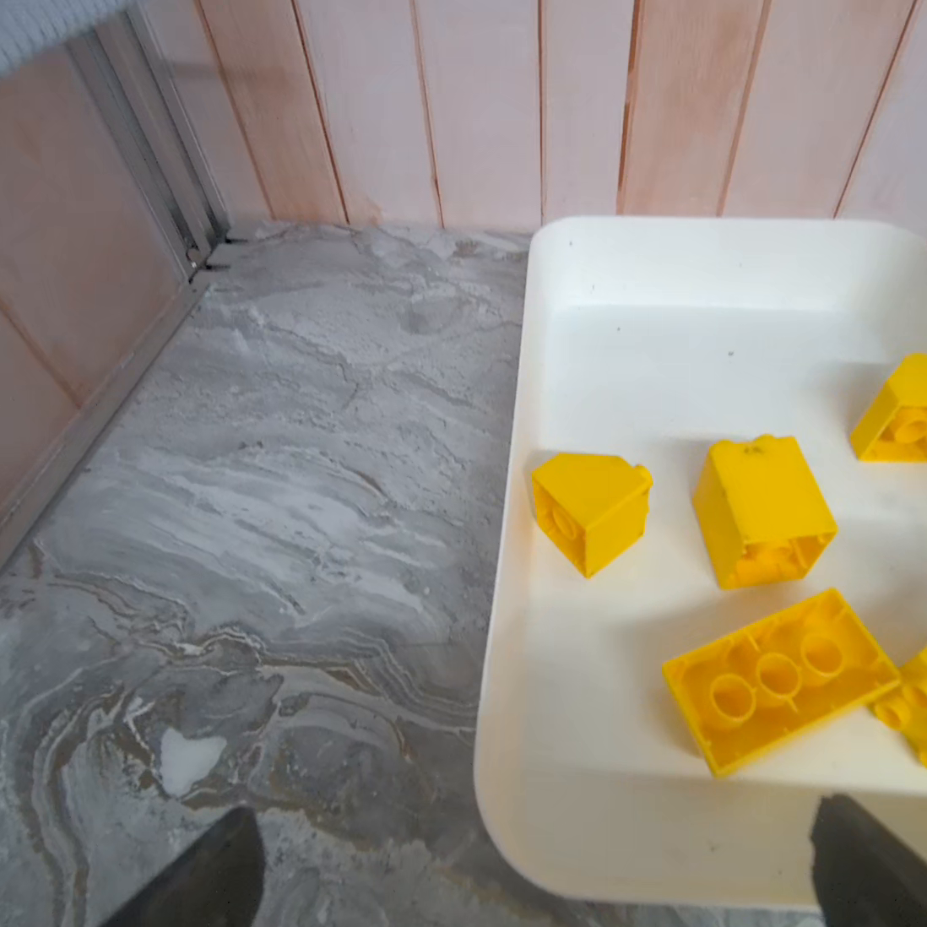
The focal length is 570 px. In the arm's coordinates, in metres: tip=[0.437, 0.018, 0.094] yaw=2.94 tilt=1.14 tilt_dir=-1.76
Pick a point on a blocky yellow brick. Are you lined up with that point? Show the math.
Blocky yellow brick: pixel (799, 669)
Going straight down, the gripper lands at: (537, 880)
Gap right in the image: about 0.079 m
Gap up in the image: about 0.053 m
Image right, in the arm's axes = (cos(yaw), sin(yaw)) = (cos(2.94), sin(2.94)) = (-0.980, 0.200)
Image up, in the arm's axes = (-sin(yaw), cos(yaw)) = (-0.200, -0.980)
Move = gap right * image right + gap up * image up = 0.079 * (-0.980, 0.200) + 0.053 * (-0.200, -0.980) = (-0.088, -0.036) m
Goal = tip + move = (0.437, 0.018) + (-0.088, -0.036) = (0.349, -0.018) m
Distance to move = sqrt((-0.088)^2 + (-0.036)^2) = 0.095 m
Lined up (within 0.02 m)? 0.095 >= 0.02, so no
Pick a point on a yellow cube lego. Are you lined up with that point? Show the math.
Yellow cube lego: pixel (759, 500)
Going straight down, the gripper lands at: (537, 880)
Gap right in the image: about 0.076 m
Gap up in the image: about 0.103 m
Image right, in the arm's axes = (cos(yaw), sin(yaw)) = (cos(2.94), sin(2.94)) = (-0.980, 0.200)
Image up, in the arm's axes = (-sin(yaw), cos(yaw)) = (-0.200, -0.980)
Move = gap right * image right + gap up * image up = 0.076 * (-0.980, 0.200) + 0.103 * (-0.200, -0.980) = (-0.095, -0.086) m
Goal = tip + move = (0.437, 0.018) + (-0.095, -0.086) = (0.342, -0.068) m
Distance to move = sqrt((-0.095)^2 + (-0.086)^2) = 0.128 m
Lined up (within 0.02 m)? 0.128 >= 0.02, so no
